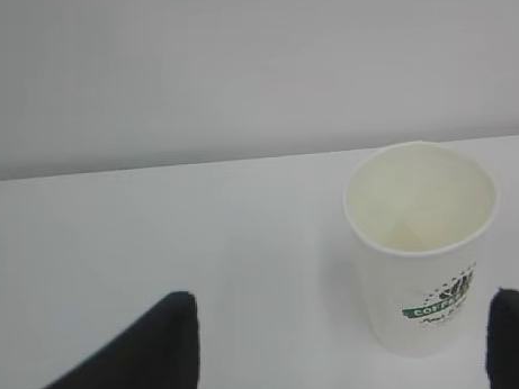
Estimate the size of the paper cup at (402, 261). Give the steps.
True span ≈ 12.8 cm
Endpoints: (379, 339), (437, 144)
Span in pixels = √((437 - 379)² + (339 - 144)²) = 203 px
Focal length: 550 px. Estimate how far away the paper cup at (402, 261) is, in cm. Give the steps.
Depth = focal length · true span / span in pixels = 550 · 12.8 / 203 = 34.7 cm
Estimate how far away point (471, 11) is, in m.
0.44
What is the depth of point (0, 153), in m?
0.52
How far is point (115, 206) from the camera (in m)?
0.48
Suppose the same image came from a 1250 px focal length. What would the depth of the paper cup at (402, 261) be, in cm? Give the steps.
Depth = focal length · true span / span in pixels = 1250 · 12.8 / 203 = 78.8 cm
